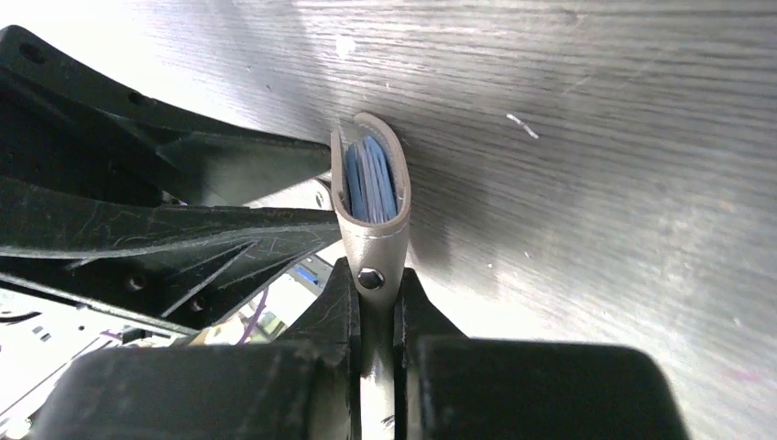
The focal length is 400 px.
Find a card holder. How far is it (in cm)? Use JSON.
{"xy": [370, 178], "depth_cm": 12.3}
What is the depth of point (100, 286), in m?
0.133
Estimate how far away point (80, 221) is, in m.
0.116
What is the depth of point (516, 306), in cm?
17.0
